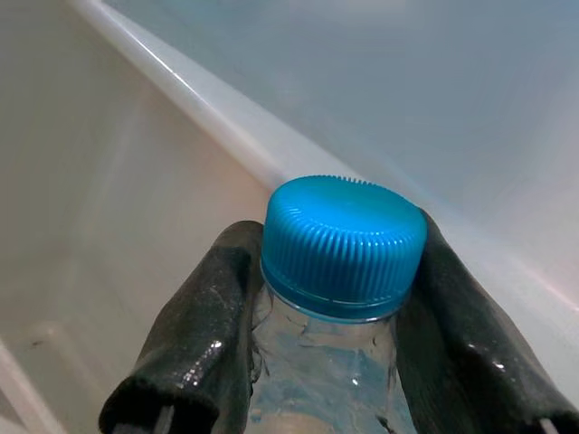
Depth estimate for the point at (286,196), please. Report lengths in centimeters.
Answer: approximately 7.2 centimeters
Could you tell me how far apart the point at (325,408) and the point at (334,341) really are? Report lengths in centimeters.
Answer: approximately 2.4 centimeters
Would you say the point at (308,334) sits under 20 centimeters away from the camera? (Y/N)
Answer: Y
